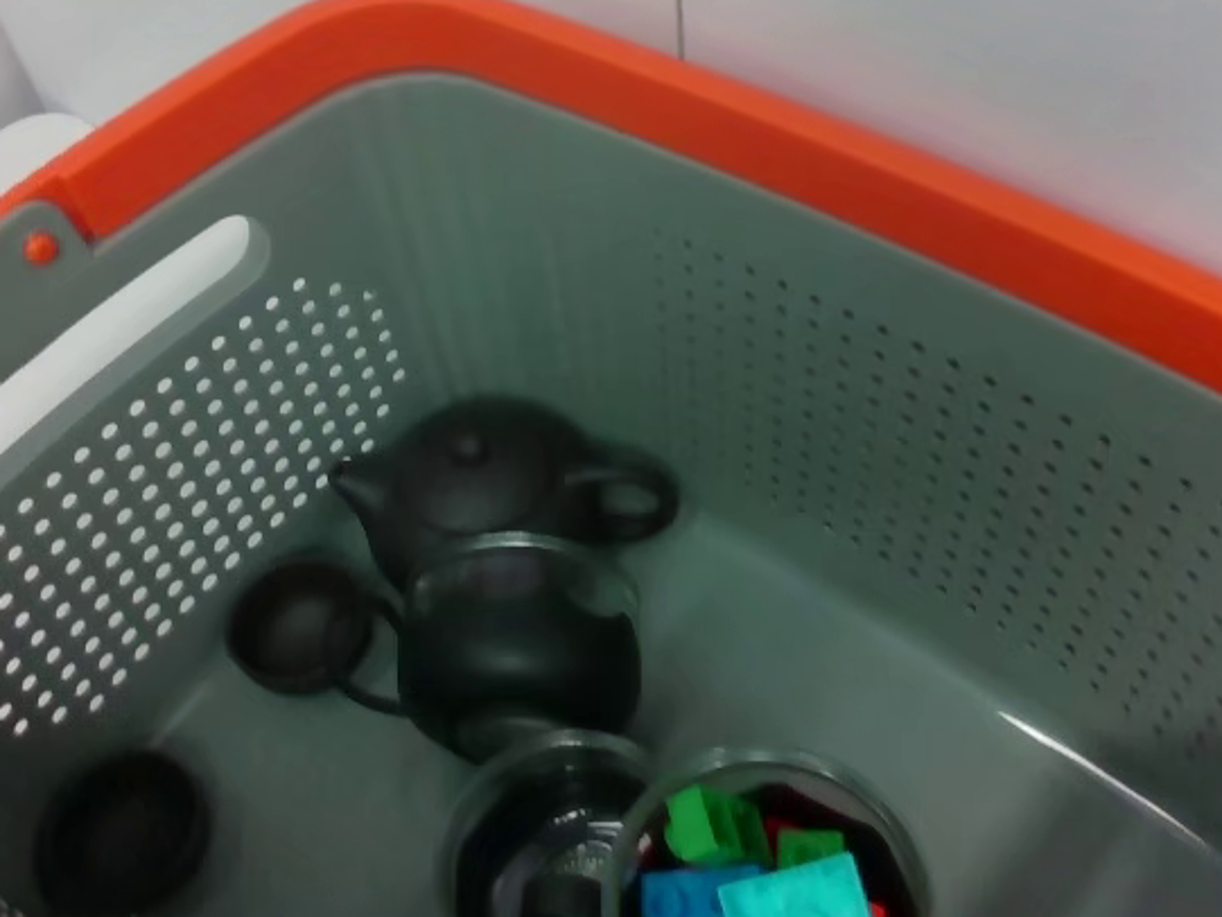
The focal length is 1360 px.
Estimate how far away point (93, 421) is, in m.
0.39
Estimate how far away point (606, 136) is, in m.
0.37
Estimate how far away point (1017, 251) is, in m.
0.31
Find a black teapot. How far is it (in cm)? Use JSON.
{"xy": [491, 461], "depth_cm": 45.4}
